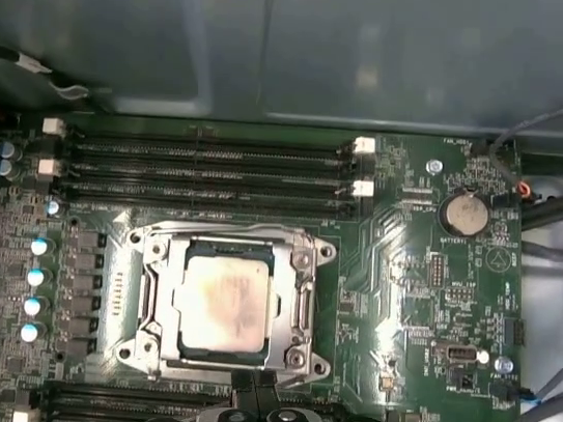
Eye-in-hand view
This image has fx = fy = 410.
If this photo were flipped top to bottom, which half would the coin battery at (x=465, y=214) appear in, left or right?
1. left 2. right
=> 2. right
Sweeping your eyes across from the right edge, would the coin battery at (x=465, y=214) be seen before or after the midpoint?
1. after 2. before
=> 2. before
